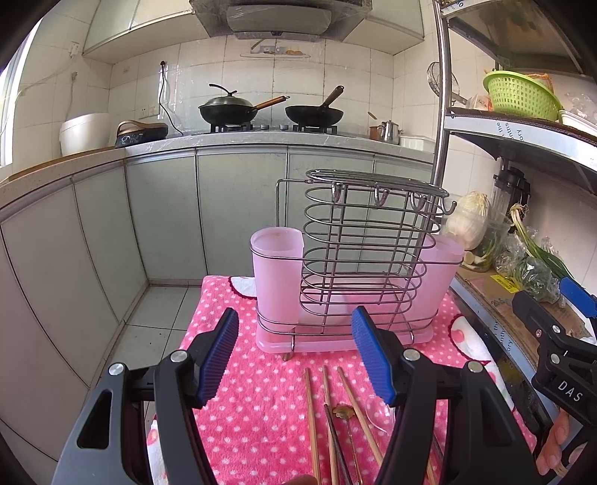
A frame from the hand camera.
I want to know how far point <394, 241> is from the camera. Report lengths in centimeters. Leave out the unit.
117.4
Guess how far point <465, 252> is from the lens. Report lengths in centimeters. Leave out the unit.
47.8
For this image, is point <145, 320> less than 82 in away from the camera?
Yes.
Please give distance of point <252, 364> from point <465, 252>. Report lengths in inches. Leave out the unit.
21.9
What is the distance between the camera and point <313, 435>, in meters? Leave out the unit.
0.195
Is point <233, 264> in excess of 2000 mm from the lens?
No.
